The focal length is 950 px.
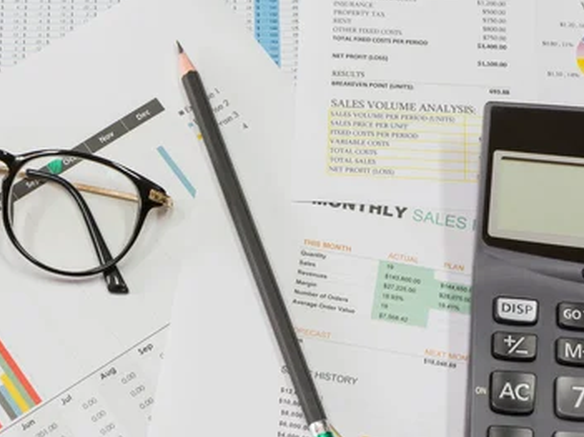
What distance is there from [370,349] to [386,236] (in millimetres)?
62

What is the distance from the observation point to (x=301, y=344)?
0.50 metres

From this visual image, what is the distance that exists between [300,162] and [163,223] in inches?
3.3

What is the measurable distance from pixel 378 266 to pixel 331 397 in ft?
0.24

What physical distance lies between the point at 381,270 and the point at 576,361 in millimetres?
109

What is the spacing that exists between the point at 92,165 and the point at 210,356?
0.42 ft

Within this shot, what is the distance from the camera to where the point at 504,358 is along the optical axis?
46 cm

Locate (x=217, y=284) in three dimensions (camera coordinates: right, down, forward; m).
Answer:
(-0.04, 0.04, 0.50)

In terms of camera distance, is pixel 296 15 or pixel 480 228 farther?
pixel 296 15

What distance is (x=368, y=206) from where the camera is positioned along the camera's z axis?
1.71 feet

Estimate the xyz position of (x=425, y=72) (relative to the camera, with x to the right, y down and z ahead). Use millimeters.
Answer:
(75, -83, 542)

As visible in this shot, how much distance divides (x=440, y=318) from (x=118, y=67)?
0.75 ft

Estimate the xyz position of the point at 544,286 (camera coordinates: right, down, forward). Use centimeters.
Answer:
(12, 3, 47)

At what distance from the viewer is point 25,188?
52 centimetres

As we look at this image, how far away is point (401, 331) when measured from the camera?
501 mm

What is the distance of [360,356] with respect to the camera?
495mm

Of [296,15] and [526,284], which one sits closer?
[526,284]

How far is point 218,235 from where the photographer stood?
1.69 feet

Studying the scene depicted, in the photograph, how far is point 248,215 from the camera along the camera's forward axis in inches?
20.1

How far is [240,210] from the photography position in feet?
1.67

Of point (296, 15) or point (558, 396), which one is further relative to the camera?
point (296, 15)
